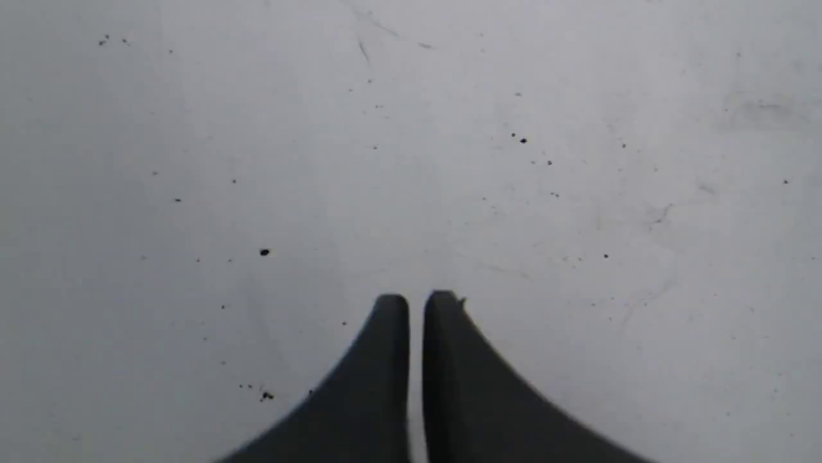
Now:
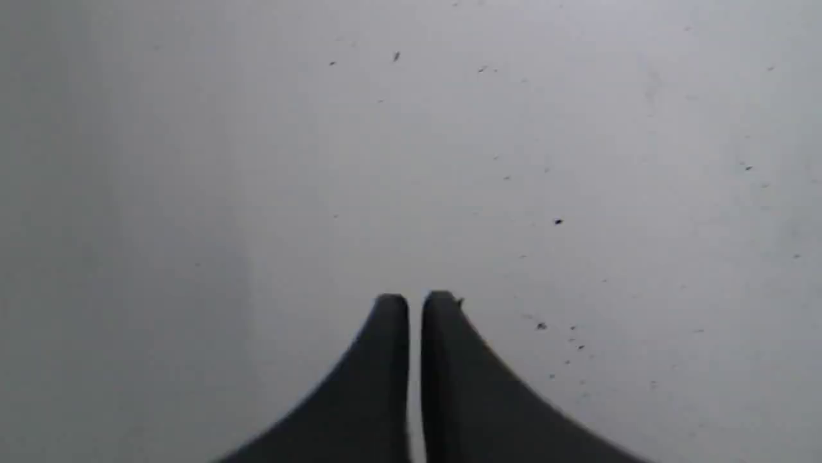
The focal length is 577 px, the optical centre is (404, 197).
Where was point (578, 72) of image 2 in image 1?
[245, 30]
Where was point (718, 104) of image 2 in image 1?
[463, 53]
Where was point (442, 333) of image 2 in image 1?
on the gripper
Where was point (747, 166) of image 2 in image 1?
[520, 139]
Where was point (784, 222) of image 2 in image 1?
[584, 211]
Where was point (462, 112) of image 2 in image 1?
[86, 113]
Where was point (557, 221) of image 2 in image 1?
[263, 252]
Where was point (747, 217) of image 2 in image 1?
[529, 212]
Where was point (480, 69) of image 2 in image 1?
[96, 44]
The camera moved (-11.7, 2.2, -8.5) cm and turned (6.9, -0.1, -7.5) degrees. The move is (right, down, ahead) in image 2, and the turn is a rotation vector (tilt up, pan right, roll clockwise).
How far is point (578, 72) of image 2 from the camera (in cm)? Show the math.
In image 1: (245, 30)
Lens distortion: small
With the camera's turn undone = (245, 30) rotated by (-6.9, 0.1, 7.5) degrees = (269, 85)
Disparity in x = 269 - 578 = -309 px
Pixels from centre = 269 - 404 = -135 px
Depth = (focal length * move right - pixels from centre * move ahead) / disparity = (577 * (-11.7) - (-135) * (-8.5)) / (-309) = (-6750.9 - 1147.5) / (-309) = -7898.4 / (-309) = 25.6 cm
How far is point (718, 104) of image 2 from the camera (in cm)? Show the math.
In image 1: (463, 53)
Lens distortion: small
With the camera's turn undone = (463, 53) rotated by (-6.9, 0.1, 7.5) degrees = (476, 134)
Disparity in x = 476 - 718 = -242 px
Pixels from centre = 476 - 404 = 72 px
Depth = (focal length * move right - pixels from centre * move ahead) / disparity = (577 * (-11.7) - 72 * (-8.5)) / (-242) = (-6750.9 - (-612)) / (-242) = -6138.9 / (-242) = 25.4 cm
